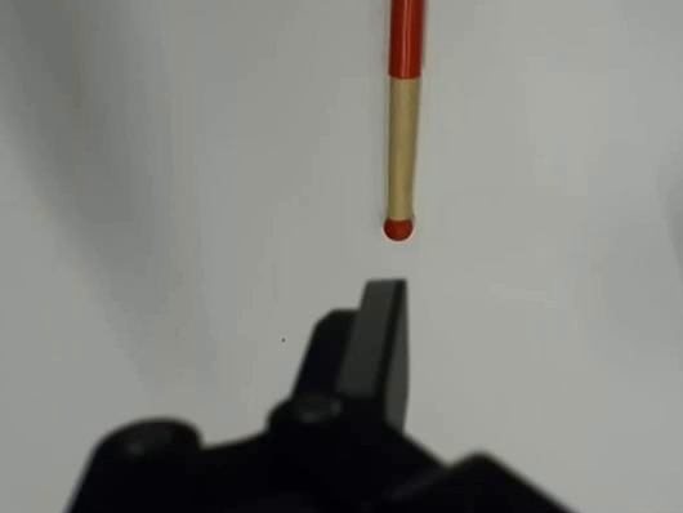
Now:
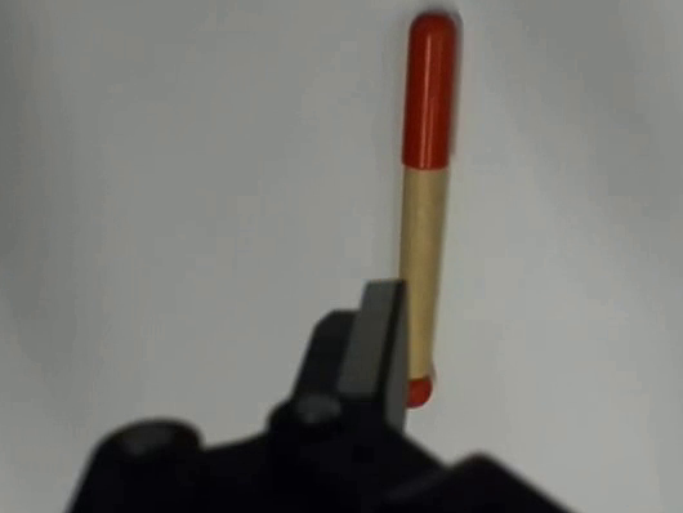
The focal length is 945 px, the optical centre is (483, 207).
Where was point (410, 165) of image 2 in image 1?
[394, 76]
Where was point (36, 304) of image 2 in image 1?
[130, 177]
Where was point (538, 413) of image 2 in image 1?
[485, 243]
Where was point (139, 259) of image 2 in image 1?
[204, 143]
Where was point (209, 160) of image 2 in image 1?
[252, 72]
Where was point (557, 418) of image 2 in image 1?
[499, 246]
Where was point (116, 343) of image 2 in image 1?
[188, 203]
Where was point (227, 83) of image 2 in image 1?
[264, 18]
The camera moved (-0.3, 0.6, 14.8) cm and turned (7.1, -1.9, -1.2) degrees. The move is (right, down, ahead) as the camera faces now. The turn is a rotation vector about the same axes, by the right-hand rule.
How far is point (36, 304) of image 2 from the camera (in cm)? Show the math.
In image 1: (130, 177)
Lens distortion: small
Without the rotation = (130, 177) rotated by (-7.1, 1.9, 1.2) degrees = (164, 287)
Shift in x = 164 − 36 = 128 px
Pixels from centre = 164 − 483 = -319 px
Depth = (focal length × move right − pixels from centre × move ahead) ÷ shift = (945 × (-0.3) − (-319) × 14.8) ÷ 128 = (-283.5 − (-4721.2)) ÷ 128 = 4437.7 ÷ 128 = 34.7 cm
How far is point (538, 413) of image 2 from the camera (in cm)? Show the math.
In image 1: (485, 243)
Lens distortion: small
Without the rotation = (485, 243) rotated by (-7.1, 1.9, 1.2) degrees = (515, 362)
Shift in y = 362 − 413 = -51 px
Pixels from centre = 362 − 207 = 155 px
Depth = (focal length × move down − pixels from centre × move ahead) ÷ shift = (945 × 0.6 − 155 × 14.8) ÷ (-51) = (567 − 2294) ÷ (-51) = -1727 ÷ (-51) = 33.9 cm
